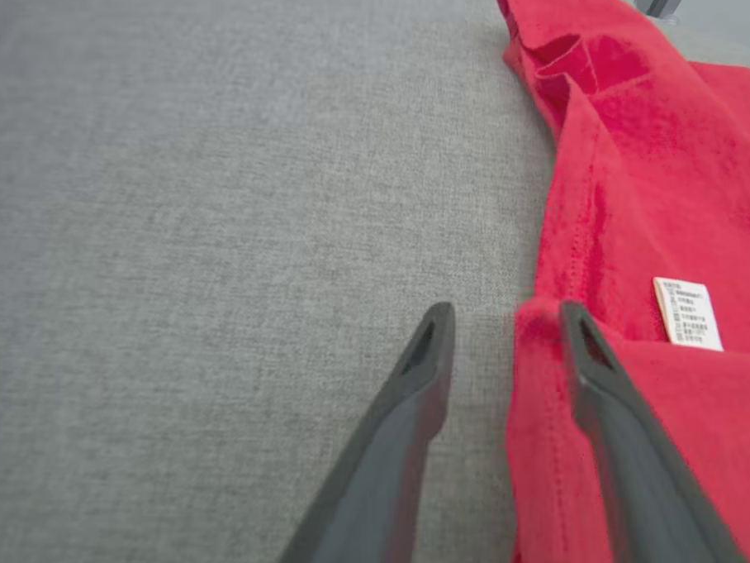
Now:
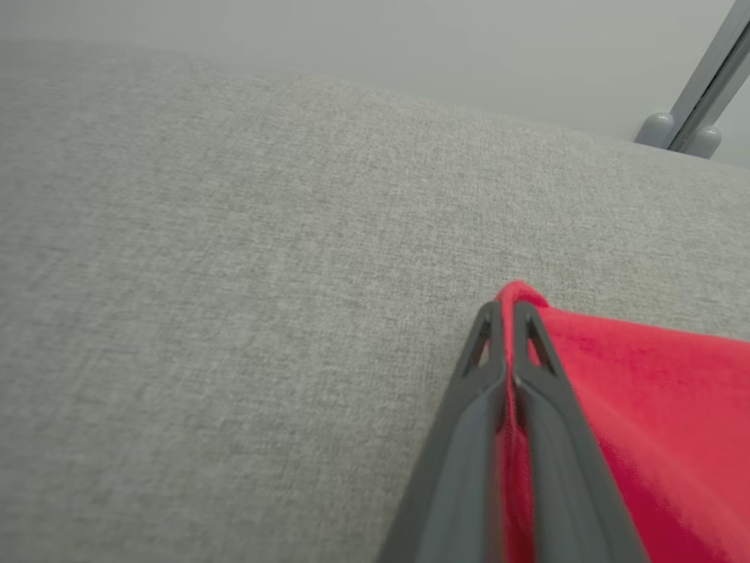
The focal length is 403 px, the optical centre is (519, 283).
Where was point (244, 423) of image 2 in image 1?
[333, 101]
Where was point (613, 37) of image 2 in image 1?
out of view
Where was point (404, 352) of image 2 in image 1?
[422, 80]
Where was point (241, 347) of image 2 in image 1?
[323, 69]
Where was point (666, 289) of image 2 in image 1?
hidden
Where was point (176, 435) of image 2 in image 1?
[296, 102]
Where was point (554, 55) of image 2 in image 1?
out of view
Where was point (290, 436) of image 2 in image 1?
[361, 108]
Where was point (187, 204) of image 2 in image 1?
[266, 0]
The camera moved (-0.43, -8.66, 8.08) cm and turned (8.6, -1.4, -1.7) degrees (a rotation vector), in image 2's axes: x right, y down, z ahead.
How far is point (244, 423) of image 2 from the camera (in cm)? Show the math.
Same point in image 1: (333, 101)
Lens distortion: too large to triangulate
Depth by eye ≈ 9.5 cm
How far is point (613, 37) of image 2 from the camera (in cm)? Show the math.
Same point in image 1: out of view, so can't triangulate
Depth by eye ≈ 47.0 cm
